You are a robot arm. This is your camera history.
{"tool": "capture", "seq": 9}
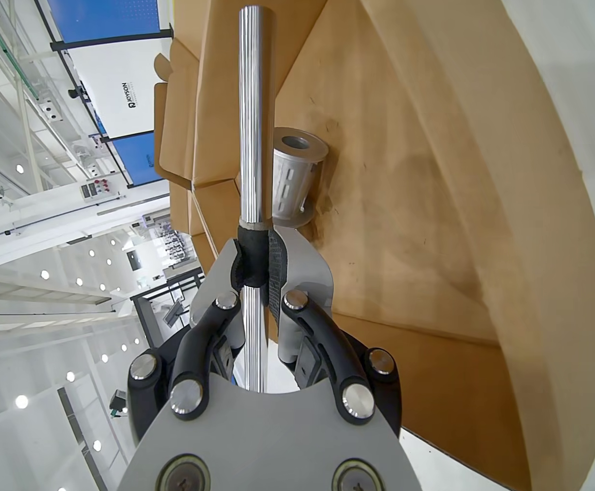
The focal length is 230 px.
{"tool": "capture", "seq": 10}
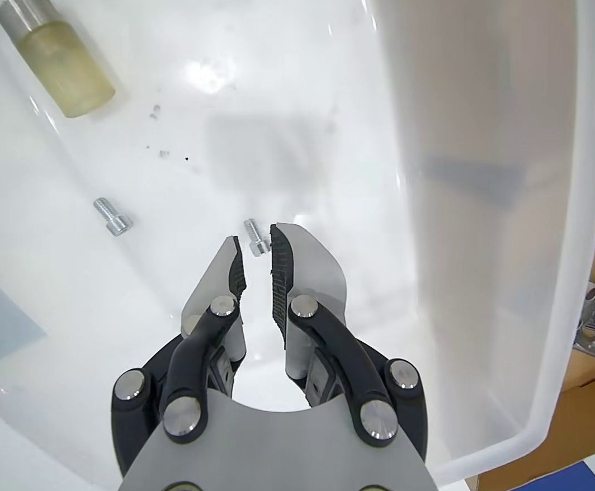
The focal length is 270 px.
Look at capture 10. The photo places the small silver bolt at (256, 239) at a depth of 17 centimeters.
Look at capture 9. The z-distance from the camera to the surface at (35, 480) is 227 centimeters.
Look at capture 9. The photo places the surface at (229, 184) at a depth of 35 centimeters.
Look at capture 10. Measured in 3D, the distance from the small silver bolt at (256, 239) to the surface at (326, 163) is 6 centimeters.
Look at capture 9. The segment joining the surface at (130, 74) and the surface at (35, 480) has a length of 505 centimeters.
